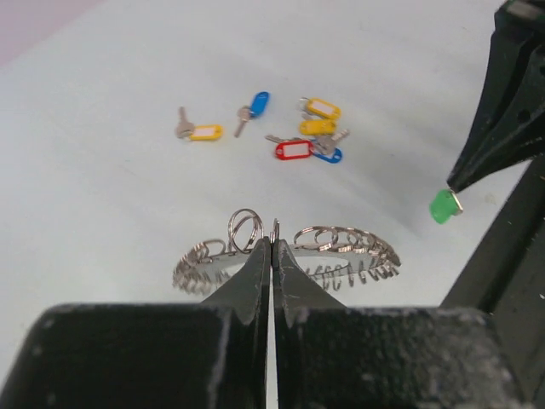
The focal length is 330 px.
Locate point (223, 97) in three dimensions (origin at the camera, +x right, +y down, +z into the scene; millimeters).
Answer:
(-74, -155, 471)

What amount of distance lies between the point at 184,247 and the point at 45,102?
0.32m

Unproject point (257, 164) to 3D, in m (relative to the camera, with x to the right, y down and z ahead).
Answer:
(-0.023, -0.053, 0.420)

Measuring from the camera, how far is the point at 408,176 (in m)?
0.40

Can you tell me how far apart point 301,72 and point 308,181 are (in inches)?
7.31

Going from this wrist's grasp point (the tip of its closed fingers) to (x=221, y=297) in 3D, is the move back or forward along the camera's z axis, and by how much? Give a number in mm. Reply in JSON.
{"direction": "back", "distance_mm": 65}

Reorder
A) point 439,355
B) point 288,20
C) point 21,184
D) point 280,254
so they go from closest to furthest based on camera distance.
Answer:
point 439,355
point 280,254
point 21,184
point 288,20

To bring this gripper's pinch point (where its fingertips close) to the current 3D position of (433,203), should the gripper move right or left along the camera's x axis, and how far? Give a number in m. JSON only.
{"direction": "right", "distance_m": 0.148}

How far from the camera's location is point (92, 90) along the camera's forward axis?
0.49m

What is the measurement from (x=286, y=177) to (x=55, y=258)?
28.3cm

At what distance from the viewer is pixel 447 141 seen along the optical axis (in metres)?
0.42

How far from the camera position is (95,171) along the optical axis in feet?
1.39

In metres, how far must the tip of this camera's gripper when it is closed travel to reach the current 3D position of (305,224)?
0.24

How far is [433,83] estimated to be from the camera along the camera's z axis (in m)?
0.47

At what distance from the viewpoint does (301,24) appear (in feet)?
1.75

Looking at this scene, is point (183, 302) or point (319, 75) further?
point (319, 75)

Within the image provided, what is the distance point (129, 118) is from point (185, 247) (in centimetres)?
21.5

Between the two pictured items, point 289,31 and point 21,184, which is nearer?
point 21,184

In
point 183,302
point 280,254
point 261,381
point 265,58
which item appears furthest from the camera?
point 265,58

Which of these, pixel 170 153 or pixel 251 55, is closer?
pixel 170 153

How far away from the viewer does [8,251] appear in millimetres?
382

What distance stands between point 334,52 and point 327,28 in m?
0.06

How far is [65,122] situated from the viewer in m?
0.46

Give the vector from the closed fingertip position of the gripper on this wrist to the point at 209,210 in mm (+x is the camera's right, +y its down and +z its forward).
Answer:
(-77, -13, 245)

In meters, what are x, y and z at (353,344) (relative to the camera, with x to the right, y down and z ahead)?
(0.008, 0.013, 0.032)

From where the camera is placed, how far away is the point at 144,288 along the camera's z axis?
357mm

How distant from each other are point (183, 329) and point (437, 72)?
54.3 cm
